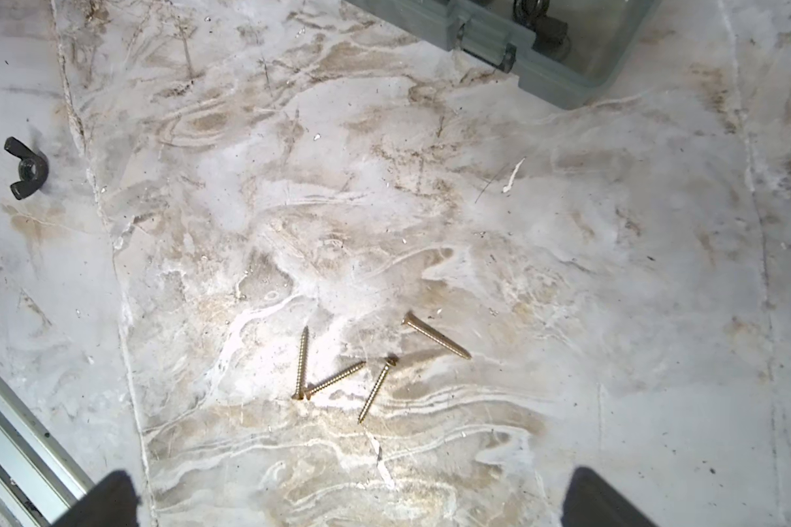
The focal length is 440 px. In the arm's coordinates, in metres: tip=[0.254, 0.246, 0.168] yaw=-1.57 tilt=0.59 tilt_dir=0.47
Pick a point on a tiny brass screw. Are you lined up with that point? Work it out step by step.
Tiny brass screw: pixel (392, 358)
Going straight down, the gripper lands at: (428, 353)
Error right in the image ≈ -0.020 m
Error up in the image ≈ -0.003 m
Image right, in the arm's axes = (cos(yaw), sin(yaw)) = (cos(-1.57), sin(-1.57)) = (0.001, -1.000)
Image up, in the arm's axes = (-sin(yaw), cos(yaw)) = (1.000, 0.001)
Move = error right × image right + error up × image up = -0.020 × (0.001, -1.000) + (-0.003) × (1.000, 0.001) = (-0.003, 0.020) m
Target = tip + move = (0.254, 0.246) + (-0.003, 0.020) = (0.251, 0.266) m
Distance to move = √((-0.003)² + 0.020²) = 0.02022 m
Lined up (within 0.02 m)? 0.02022 ≥ 0.02, so no
